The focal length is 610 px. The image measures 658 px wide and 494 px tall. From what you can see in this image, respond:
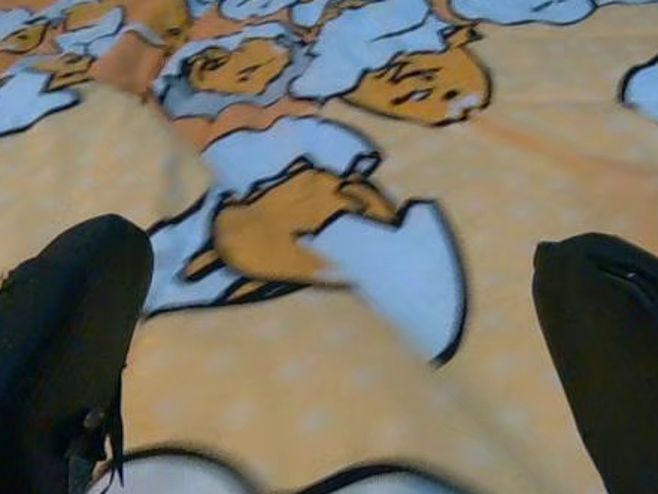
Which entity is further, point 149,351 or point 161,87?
point 161,87

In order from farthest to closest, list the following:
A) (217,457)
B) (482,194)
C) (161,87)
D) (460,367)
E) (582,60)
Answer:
(161,87) → (582,60) → (482,194) → (460,367) → (217,457)

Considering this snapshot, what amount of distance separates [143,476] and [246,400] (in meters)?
0.048

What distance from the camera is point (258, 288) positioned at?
0.296 metres

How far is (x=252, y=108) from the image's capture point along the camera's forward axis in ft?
1.634

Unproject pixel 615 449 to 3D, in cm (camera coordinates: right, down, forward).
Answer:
(3.8, 2.7, 8.5)

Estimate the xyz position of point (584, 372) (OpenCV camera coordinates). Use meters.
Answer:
(0.037, 0.018, 0.093)

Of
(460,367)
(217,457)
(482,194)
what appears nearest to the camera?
(217,457)

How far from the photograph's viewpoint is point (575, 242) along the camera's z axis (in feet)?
0.310

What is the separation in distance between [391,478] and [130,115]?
0.980 feet

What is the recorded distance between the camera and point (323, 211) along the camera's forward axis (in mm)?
370

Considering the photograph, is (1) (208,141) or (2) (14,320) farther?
(1) (208,141)

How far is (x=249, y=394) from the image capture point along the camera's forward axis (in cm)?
25.1

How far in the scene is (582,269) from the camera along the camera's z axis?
0.089 metres

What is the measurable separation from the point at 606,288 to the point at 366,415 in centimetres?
16.8

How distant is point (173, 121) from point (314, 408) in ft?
1.113

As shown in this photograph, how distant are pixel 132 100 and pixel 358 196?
0.190 m

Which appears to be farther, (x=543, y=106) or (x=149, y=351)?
(x=543, y=106)

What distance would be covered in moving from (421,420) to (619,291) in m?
0.167

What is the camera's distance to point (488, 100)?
434 millimetres

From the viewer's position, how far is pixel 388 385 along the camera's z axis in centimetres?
24.9

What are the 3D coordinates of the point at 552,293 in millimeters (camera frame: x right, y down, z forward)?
(35, 7, 99)

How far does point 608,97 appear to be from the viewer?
16.01 inches
